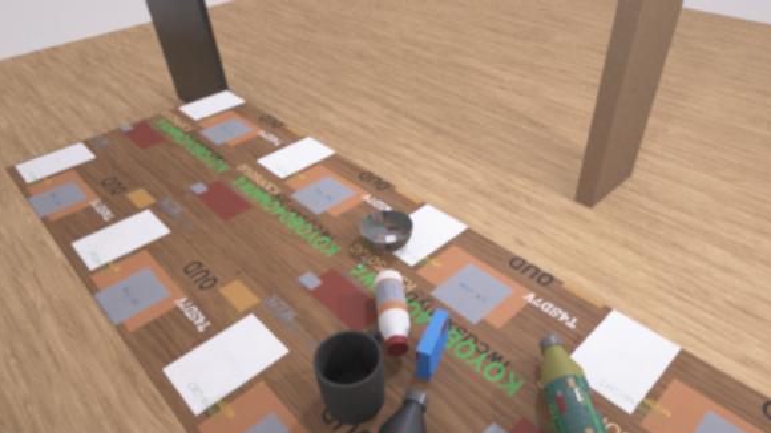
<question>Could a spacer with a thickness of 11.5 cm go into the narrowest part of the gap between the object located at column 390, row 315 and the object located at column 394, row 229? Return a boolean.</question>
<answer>False</answer>
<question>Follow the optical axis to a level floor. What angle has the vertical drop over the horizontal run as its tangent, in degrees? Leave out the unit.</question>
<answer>38</answer>
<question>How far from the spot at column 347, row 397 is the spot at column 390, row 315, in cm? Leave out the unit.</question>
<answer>15.0</answer>
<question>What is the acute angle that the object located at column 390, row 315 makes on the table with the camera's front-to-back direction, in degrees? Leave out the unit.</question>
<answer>3</answer>
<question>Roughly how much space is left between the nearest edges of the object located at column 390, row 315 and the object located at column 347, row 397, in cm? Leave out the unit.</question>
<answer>0.8</answer>
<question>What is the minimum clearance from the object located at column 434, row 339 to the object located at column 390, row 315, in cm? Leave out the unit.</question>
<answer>2.1</answer>
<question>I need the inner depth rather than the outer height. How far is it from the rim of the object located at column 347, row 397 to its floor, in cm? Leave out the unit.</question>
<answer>7.7</answer>
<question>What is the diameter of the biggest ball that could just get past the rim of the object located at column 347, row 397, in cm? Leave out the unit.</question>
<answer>7.4</answer>
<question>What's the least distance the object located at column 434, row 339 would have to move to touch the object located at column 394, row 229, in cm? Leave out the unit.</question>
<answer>17.9</answer>
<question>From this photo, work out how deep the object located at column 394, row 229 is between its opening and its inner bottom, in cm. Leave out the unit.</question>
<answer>2.6</answer>
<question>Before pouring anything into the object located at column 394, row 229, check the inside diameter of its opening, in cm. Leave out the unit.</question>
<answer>8.9</answer>
